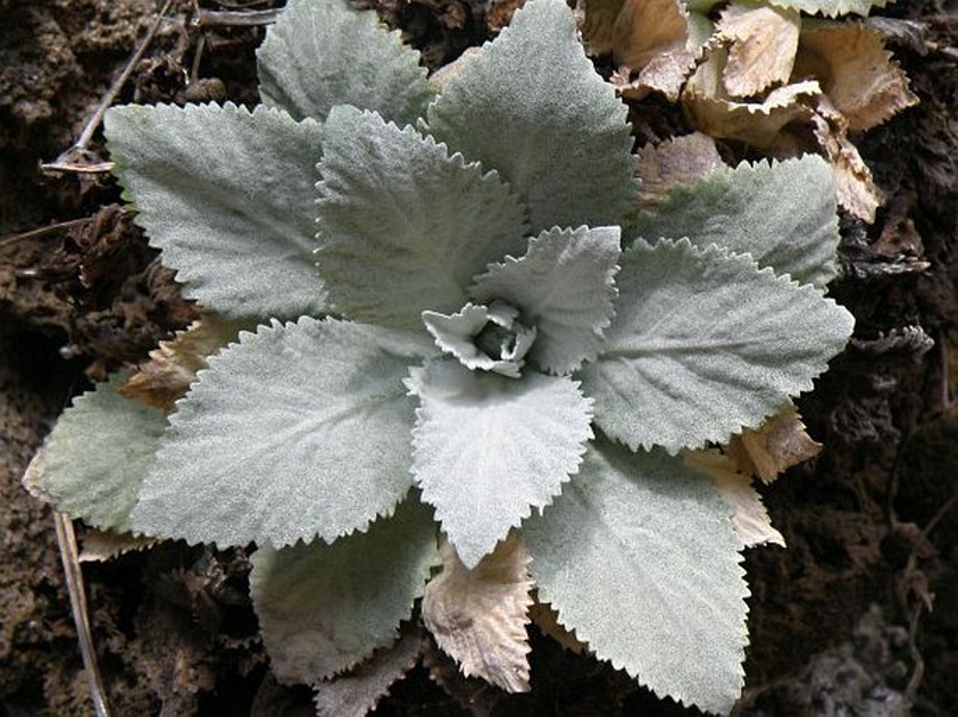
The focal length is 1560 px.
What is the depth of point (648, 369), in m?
0.306
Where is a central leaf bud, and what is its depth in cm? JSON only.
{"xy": [483, 337], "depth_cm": 31.9}
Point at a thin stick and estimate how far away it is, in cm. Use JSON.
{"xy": [235, 18], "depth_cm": 34.3}
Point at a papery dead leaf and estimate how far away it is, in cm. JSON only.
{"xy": [484, 614], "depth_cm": 29.6}
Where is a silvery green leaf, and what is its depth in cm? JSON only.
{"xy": [287, 438], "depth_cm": 29.8}
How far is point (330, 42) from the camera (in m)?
0.311
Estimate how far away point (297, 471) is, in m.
0.296
